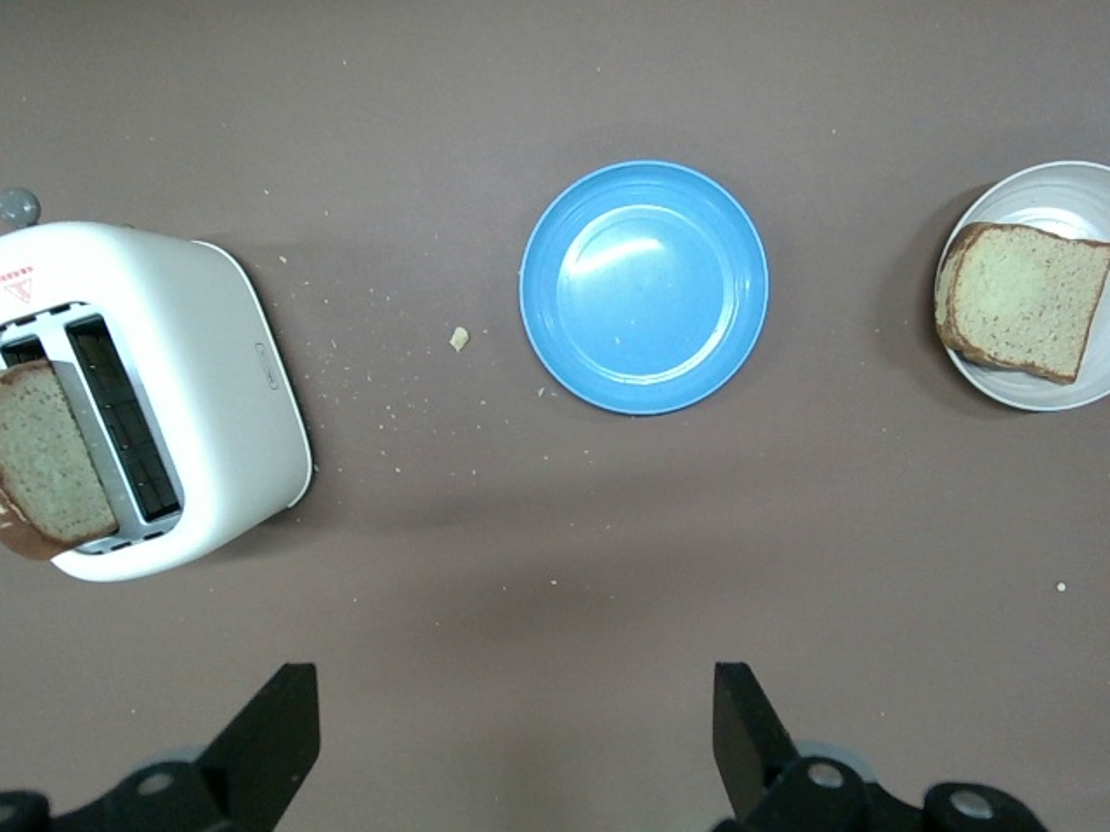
Q: how far between the blue plate seen at [646, 260] and the toaster seen at [148, 321]
A: 354 mm
Q: Quick check: width of the blue plate?
A: 196 mm
Q: What's the camera depth reading for the blue plate?
A: 543 mm
